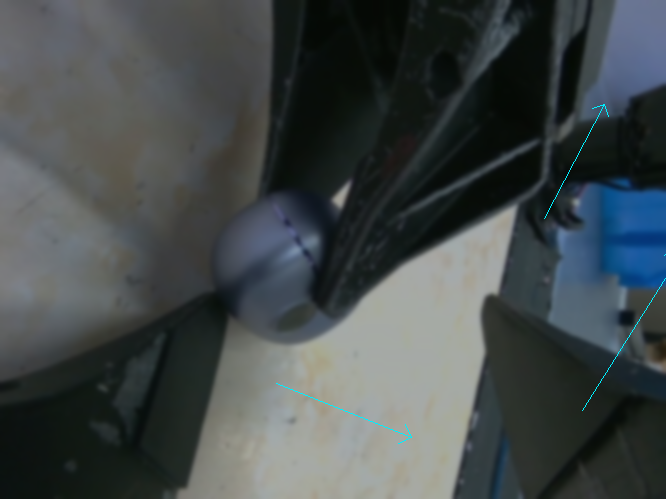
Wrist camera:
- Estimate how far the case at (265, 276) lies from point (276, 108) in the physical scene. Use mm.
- 48 millimetres
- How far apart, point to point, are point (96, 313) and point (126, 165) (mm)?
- 43 millimetres
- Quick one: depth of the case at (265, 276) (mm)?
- 126 millimetres
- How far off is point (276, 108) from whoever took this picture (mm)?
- 128 millimetres
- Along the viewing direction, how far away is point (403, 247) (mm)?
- 136 millimetres
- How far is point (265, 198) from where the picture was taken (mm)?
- 131 millimetres
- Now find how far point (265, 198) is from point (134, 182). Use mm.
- 40 millimetres
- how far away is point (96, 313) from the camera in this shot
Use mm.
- 127 millimetres
